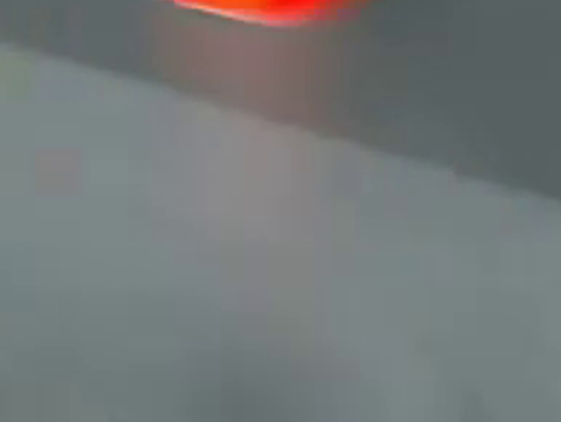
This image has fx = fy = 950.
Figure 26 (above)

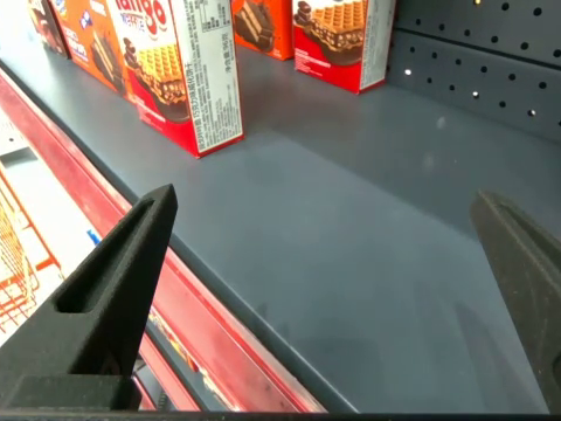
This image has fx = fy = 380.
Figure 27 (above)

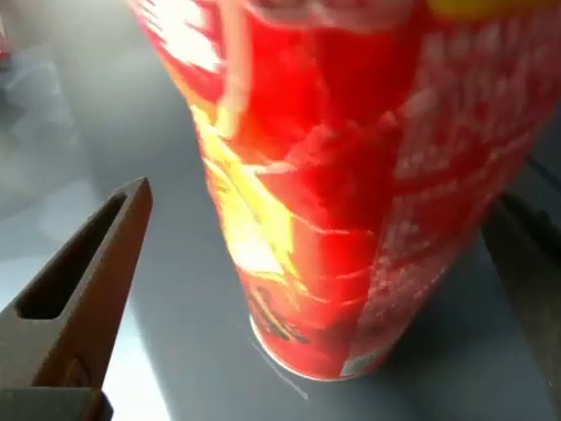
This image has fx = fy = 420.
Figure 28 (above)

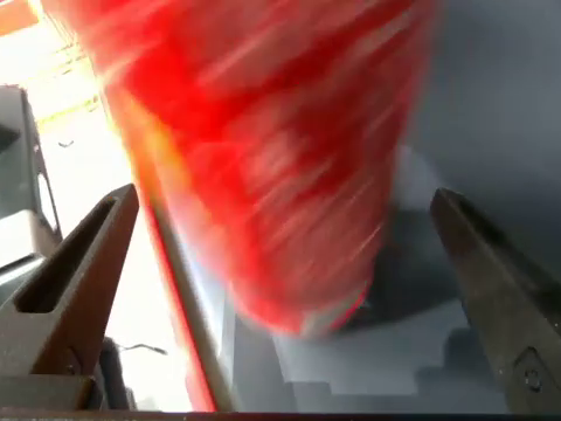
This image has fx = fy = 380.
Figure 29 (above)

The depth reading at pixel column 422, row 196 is 20.2 cm.
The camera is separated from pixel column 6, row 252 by 31.1 cm.
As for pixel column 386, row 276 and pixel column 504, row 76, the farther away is pixel column 504, row 76.
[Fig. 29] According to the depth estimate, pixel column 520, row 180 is 20.1 cm from the camera.
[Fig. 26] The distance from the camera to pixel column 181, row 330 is 21.1 cm.
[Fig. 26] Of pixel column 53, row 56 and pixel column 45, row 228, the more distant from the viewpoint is pixel column 53, row 56.
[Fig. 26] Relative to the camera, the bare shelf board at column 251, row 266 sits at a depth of 22.7 cm.
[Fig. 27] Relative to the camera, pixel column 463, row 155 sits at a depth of 26.5 cm.
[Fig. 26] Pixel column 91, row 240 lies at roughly 23.2 cm from the camera.
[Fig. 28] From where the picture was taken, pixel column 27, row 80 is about 28.9 cm away.
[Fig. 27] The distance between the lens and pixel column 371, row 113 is 31.9 cm.
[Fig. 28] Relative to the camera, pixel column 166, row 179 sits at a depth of 23.9 cm.
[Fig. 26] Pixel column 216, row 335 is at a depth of 21.1 cm.
